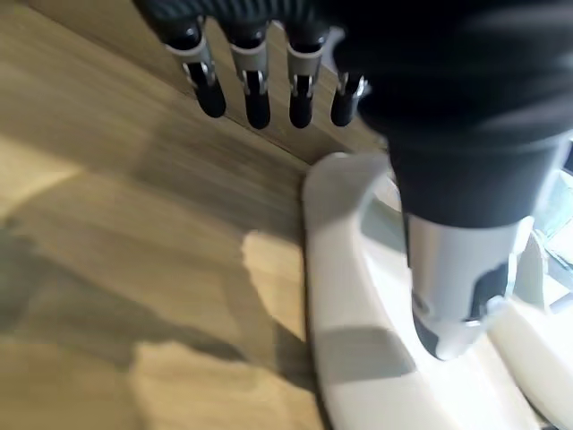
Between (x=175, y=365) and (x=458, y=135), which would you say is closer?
(x=458, y=135)

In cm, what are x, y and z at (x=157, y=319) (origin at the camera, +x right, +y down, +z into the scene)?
(-5.7, 3.7, 11.9)

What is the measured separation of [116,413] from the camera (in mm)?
94

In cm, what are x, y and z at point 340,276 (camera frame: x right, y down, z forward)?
(2.9, 2.8, 16.9)

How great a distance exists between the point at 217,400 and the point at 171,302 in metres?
0.046

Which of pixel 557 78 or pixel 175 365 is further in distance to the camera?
pixel 175 365

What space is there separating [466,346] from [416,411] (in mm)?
44

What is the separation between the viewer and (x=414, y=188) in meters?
0.071

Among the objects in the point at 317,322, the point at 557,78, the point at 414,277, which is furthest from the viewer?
the point at 317,322

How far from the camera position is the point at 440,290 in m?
0.087

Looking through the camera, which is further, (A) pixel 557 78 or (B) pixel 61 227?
(B) pixel 61 227

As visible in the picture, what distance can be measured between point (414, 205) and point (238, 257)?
0.117m

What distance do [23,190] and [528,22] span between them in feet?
0.530

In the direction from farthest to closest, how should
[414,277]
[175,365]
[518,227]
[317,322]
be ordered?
[317,322], [175,365], [414,277], [518,227]

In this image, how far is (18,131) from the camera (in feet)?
0.413

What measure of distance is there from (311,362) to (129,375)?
0.299 feet

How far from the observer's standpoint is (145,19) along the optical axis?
7.8 centimetres

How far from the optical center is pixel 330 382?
14.0 cm

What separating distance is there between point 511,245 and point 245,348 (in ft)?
0.380

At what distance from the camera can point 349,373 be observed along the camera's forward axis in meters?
0.138

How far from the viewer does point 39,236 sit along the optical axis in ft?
0.355

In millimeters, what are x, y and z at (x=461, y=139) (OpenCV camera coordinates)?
(33, -18, 56)

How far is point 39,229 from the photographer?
0.109 metres
